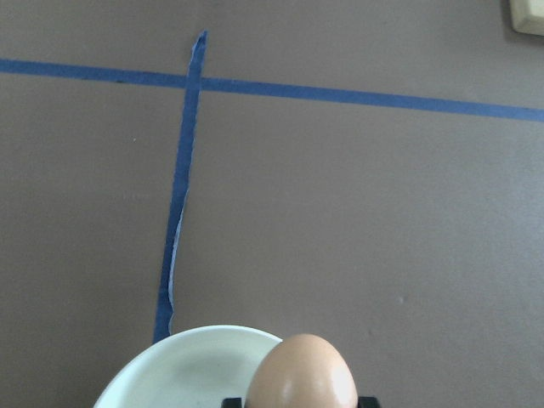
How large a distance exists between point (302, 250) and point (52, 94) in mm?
194

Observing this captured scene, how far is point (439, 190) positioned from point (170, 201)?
0.587 ft

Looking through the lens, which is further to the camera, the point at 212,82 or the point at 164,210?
the point at 212,82

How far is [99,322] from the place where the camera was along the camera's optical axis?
0.746 ft

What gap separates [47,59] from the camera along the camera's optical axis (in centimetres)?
26.6

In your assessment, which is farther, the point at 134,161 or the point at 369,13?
the point at 369,13

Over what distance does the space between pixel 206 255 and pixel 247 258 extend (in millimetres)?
26

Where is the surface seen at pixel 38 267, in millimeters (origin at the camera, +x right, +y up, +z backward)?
(-138, -36, -232)

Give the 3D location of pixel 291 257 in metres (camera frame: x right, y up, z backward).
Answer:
(0.012, -0.033, -0.247)

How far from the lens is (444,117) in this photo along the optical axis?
0.28 meters

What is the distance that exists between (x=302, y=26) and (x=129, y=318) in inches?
9.15

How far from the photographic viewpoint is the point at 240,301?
0.24 meters

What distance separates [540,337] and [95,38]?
35.5 cm

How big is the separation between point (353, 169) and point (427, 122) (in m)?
0.07

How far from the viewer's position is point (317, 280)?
24.5cm

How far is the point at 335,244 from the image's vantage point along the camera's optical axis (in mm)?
252

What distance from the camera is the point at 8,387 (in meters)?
0.21

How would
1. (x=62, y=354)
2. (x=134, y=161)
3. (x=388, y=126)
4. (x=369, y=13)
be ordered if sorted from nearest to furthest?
(x=62, y=354) < (x=134, y=161) < (x=388, y=126) < (x=369, y=13)

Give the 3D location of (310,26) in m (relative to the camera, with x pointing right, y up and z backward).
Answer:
(0.029, 0.133, -0.292)

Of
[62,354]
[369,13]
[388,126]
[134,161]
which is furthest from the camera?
[369,13]

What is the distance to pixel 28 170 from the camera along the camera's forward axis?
0.25 meters

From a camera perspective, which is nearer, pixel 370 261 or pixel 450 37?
pixel 370 261

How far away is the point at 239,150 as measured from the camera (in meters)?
0.26
